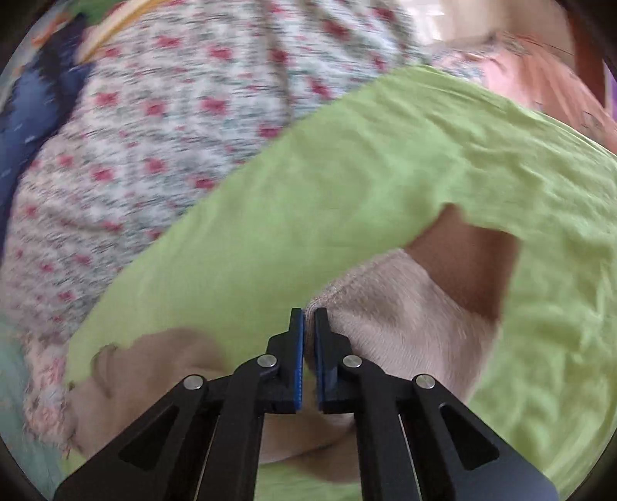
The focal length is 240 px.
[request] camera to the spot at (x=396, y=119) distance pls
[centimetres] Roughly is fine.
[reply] Approx. 26 centimetres
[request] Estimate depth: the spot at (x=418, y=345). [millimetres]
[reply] Approx. 116 millimetres
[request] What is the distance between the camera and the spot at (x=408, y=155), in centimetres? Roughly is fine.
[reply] Approx. 23 centimetres
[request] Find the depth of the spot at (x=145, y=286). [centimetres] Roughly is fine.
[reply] Approx. 35 centimetres
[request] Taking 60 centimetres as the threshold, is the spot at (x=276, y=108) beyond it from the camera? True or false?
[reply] False
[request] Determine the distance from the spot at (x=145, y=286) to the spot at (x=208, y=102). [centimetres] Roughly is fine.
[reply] Approx. 33 centimetres
